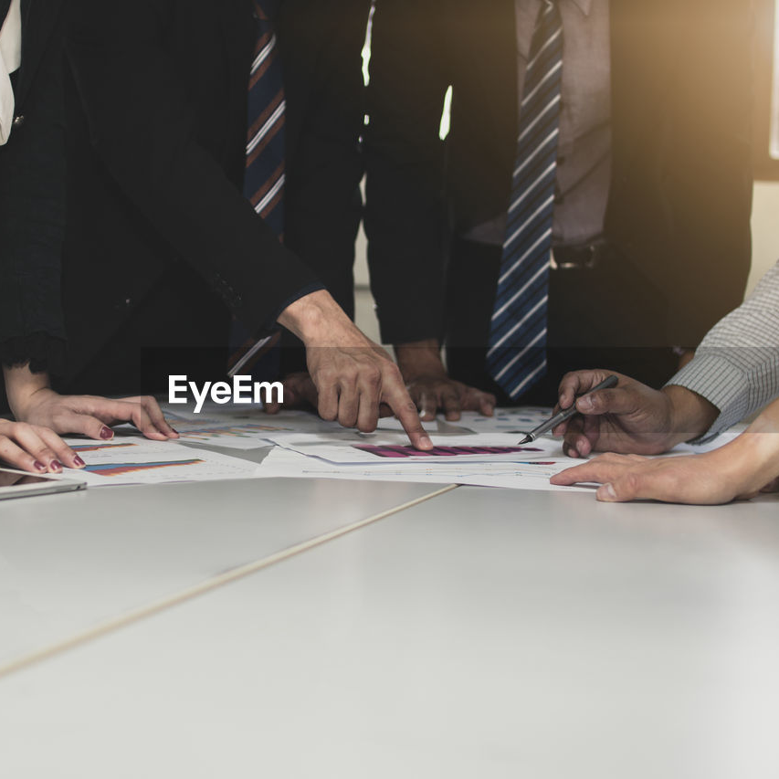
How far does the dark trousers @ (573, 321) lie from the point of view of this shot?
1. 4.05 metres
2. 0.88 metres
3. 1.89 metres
3. 1.89 metres
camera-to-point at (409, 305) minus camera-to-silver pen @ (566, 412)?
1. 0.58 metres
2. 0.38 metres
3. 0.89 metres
1. 0.58 metres
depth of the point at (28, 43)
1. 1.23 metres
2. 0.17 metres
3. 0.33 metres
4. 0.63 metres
1. 1.23 metres
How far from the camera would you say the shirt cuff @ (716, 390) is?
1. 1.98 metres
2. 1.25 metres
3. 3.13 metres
2. 1.25 metres
